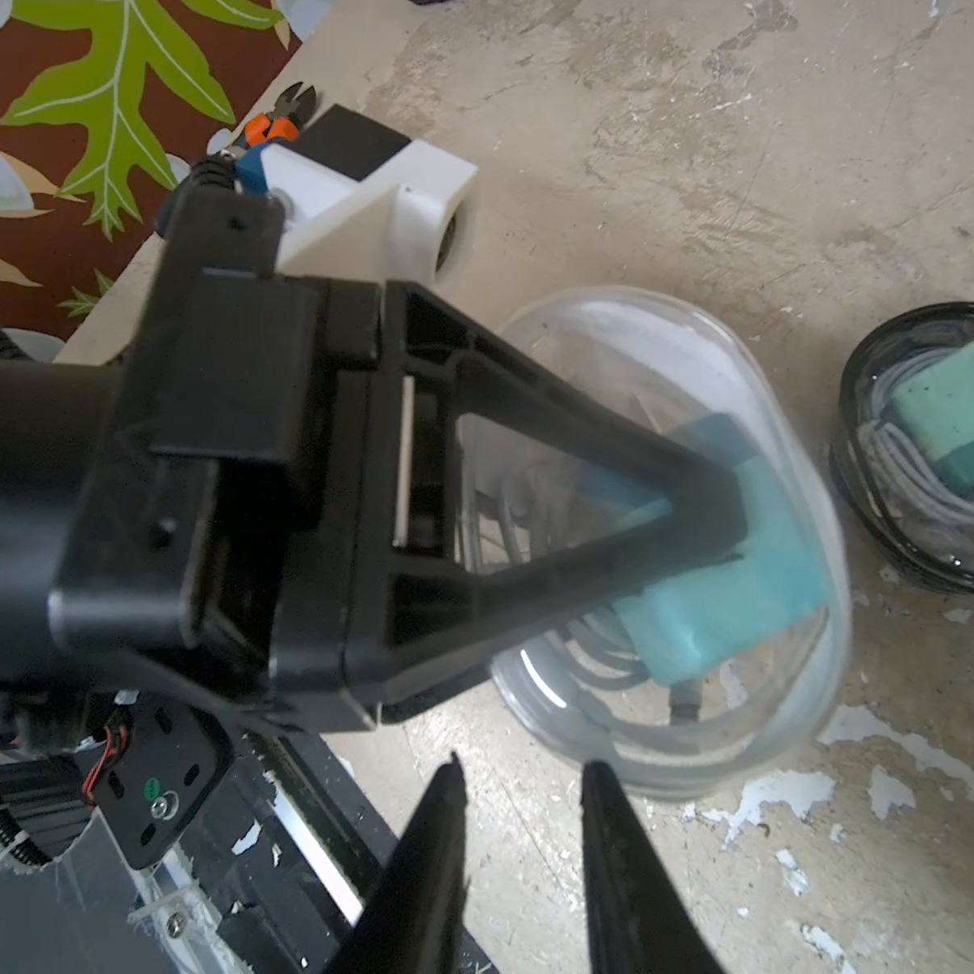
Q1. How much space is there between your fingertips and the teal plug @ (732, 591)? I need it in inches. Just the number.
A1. 2.1

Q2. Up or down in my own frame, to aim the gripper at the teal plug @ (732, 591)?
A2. up

